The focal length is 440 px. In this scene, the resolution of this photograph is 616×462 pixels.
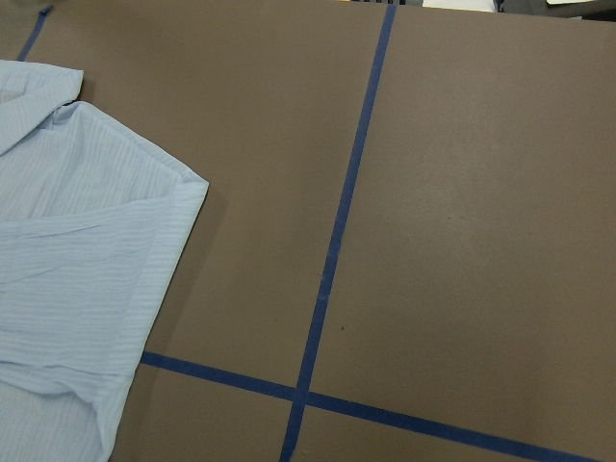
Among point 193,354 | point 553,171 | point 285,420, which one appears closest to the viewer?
point 285,420

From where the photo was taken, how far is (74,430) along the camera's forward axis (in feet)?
1.14

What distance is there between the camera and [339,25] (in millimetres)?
470

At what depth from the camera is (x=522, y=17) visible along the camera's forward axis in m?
0.45

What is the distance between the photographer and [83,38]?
1.654 ft

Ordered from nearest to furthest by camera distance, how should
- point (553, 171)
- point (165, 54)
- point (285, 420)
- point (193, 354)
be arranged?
point (285, 420) → point (193, 354) → point (553, 171) → point (165, 54)

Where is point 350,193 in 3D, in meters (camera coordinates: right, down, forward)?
(0.037, -0.032, 0.398)

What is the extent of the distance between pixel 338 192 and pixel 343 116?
0.08m

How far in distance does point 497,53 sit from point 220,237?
321 millimetres

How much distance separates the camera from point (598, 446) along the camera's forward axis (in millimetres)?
306

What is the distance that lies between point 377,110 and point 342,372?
9.57 inches

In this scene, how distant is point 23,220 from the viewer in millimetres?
421

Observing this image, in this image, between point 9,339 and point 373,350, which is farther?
point 9,339

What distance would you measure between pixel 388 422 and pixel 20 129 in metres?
0.45

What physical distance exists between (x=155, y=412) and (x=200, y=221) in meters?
0.16

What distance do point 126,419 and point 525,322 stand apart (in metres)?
0.32

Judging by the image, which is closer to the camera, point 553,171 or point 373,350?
point 373,350

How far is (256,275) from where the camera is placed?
0.38m

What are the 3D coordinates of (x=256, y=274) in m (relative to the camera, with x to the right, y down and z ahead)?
(-0.045, 0.039, 0.380)

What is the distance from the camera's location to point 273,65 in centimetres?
46.0

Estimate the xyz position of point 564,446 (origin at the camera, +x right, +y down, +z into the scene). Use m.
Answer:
(0.178, 0.151, 0.309)

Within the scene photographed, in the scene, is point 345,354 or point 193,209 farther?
point 193,209

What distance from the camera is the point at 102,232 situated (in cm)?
41.0
